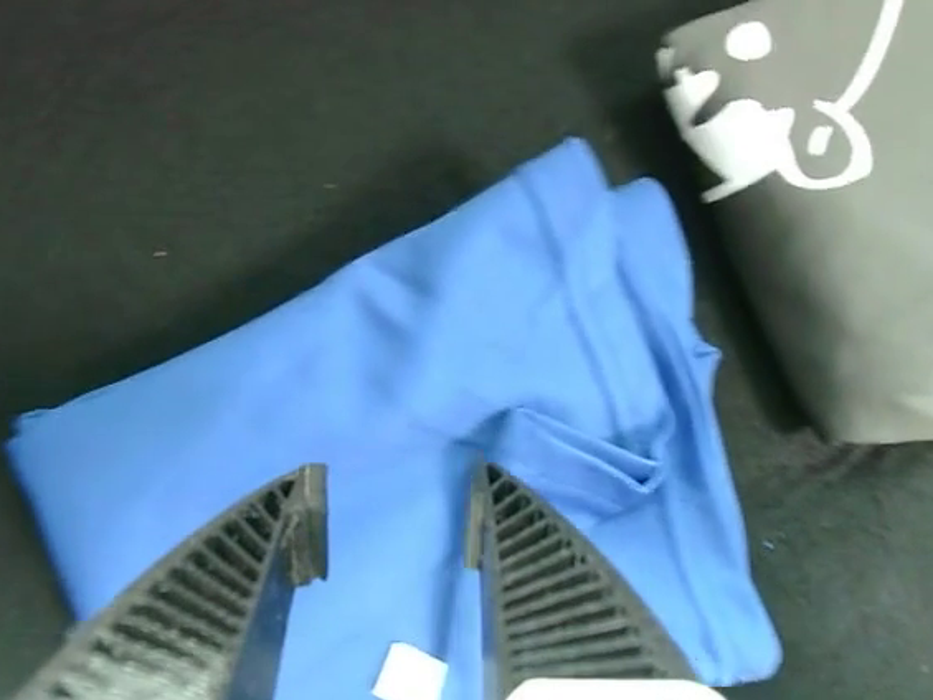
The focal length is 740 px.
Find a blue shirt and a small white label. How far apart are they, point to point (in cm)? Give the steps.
Blue shirt: pixel (374, 380), depth: about 24.2 cm
Small white label: pixel (408, 676), depth: about 23.0 cm
Difference in the image plane: about 9.2 cm
Depth difference = 24.2 - 23.0 = 1.2 cm
Total distance = sqrt(difference in the image plane^2 + depth difference^2) = sqrt(9.2^2 + 1.2^2) = 9.3 cm
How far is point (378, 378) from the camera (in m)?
0.242
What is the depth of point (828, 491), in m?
0.235
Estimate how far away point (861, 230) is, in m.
0.221
